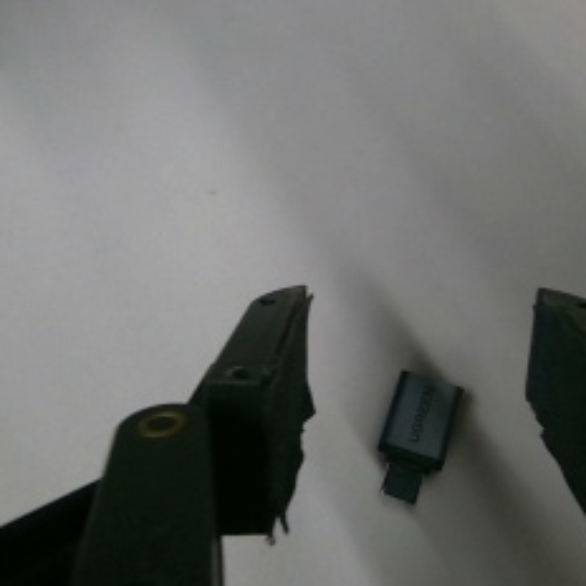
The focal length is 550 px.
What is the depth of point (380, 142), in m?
0.148
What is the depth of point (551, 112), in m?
0.145
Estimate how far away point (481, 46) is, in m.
0.153
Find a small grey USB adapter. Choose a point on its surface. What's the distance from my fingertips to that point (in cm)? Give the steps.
Where the fingertips would meet: at (408, 319), depth ~ 11.2 cm
Small grey USB adapter: at (418, 428), depth ~ 11.7 cm
Forward = object depth - fingertip depth = 11.7 - 11.2 = 0.5 cm
Right of the fingertips ~ 0.2 cm
Down from the fingertips ~ 2.3 cm
Total distance = sqrt(forward**2 + right**2 + down**2) = sqrt(0.5**2 + 0.2**2 + 2.3**2) = 2.4 cm
